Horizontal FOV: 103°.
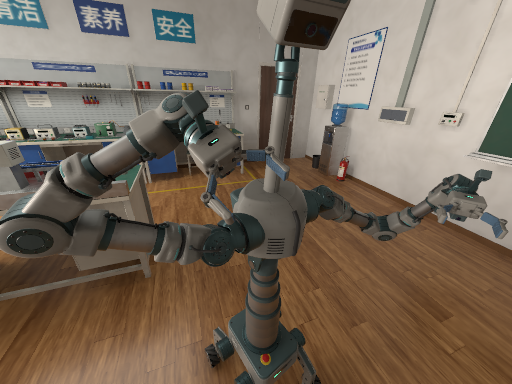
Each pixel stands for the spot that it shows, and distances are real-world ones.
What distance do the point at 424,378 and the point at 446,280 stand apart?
40.46 inches

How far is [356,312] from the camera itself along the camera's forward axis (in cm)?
155.1

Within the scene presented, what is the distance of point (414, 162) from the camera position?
2.902m

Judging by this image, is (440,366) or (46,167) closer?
(440,366)

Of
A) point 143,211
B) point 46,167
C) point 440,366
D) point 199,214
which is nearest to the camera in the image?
point 440,366

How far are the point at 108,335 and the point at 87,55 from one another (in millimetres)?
4057

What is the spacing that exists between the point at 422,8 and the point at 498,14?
0.865 meters

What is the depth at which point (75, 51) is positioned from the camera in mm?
3192

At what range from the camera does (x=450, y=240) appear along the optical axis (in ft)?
7.772

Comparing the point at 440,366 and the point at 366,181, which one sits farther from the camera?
the point at 366,181

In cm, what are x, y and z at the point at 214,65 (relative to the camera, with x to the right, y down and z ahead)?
(-79.8, -243.4, 390.3)

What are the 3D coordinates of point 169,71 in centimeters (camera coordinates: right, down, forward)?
(-156.8, -218.4, 367.7)

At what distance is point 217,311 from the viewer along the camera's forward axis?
1.535 metres

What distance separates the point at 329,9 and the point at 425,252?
8.679 feet

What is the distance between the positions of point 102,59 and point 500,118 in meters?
5.359

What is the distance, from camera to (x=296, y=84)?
4.609 metres

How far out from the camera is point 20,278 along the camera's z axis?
176.8cm

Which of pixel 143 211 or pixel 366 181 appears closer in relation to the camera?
pixel 143 211

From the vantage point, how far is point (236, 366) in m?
1.227

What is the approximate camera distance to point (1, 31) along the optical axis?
286.3 cm

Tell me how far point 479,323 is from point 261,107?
445.9 cm

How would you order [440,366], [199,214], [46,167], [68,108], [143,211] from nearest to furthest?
[440,366]
[46,167]
[143,211]
[199,214]
[68,108]

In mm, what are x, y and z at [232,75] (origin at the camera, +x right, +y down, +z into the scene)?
(-467, -2317, 4036)
